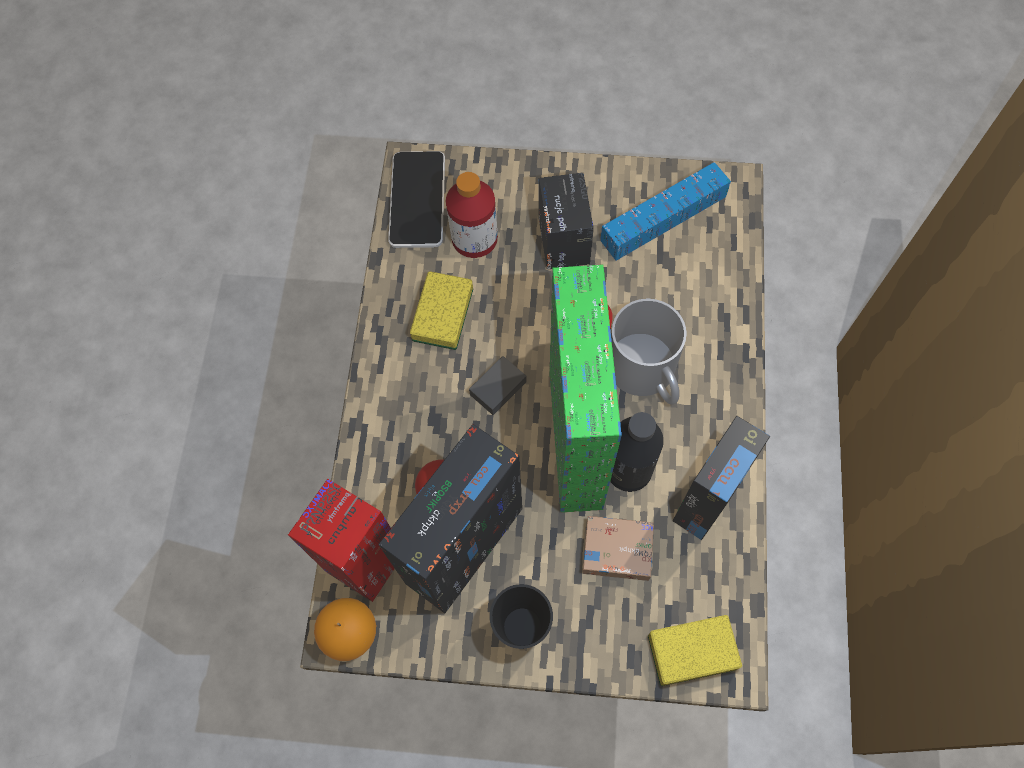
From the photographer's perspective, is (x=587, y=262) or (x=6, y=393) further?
(x=6, y=393)

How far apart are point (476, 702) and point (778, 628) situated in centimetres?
56.0

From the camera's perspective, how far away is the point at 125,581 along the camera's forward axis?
180.8 cm

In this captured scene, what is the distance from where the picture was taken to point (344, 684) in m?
1.728

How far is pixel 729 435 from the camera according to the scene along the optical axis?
3.444ft

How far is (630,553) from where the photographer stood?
3.787ft

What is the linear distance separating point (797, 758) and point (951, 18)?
5.591 feet

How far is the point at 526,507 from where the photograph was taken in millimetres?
1207

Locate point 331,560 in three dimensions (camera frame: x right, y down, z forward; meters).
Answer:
(-0.184, 0.180, 0.985)

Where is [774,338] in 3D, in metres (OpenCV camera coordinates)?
(0.534, -0.093, 1.963)

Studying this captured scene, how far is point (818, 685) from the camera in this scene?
67.24 inches

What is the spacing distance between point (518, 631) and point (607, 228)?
54.4 centimetres

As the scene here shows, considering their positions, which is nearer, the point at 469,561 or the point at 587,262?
the point at 469,561

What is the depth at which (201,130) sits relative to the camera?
2193 mm

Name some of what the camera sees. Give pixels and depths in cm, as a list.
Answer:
- cup (521, 616): 115.2 cm

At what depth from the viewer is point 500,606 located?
1.102m

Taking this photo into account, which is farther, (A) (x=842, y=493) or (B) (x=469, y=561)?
(A) (x=842, y=493)

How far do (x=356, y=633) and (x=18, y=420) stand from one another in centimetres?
119.0
